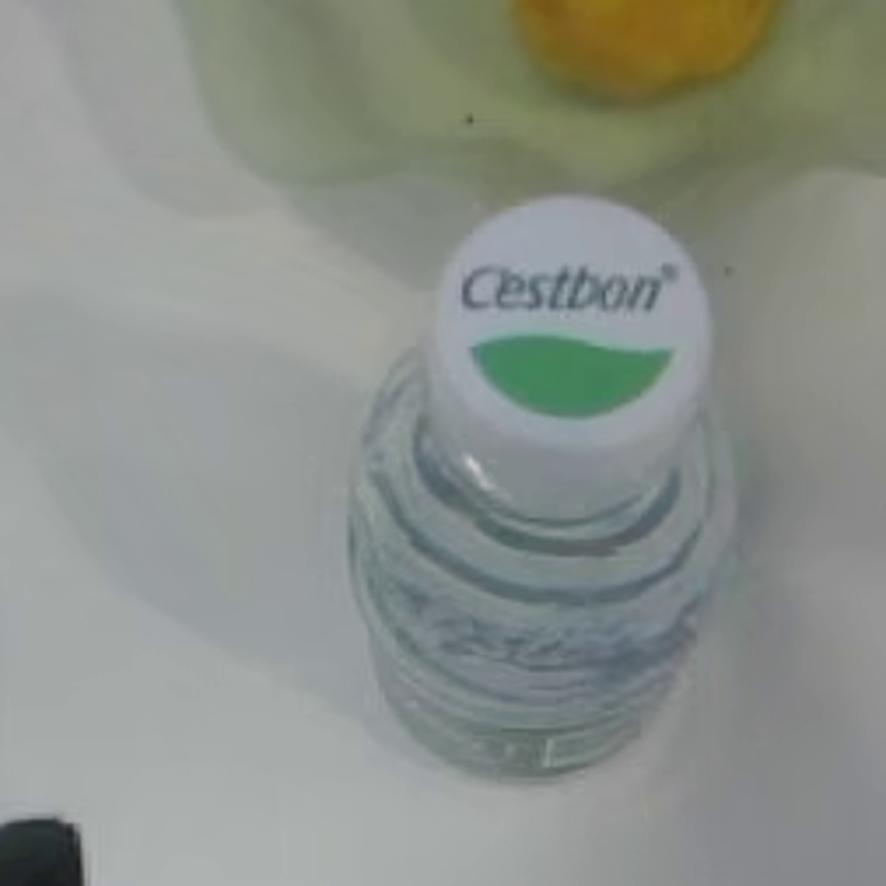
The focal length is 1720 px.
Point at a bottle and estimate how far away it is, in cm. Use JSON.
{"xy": [548, 499], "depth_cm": 19.5}
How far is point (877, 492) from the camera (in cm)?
36.8
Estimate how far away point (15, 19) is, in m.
0.403
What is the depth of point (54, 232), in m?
0.386
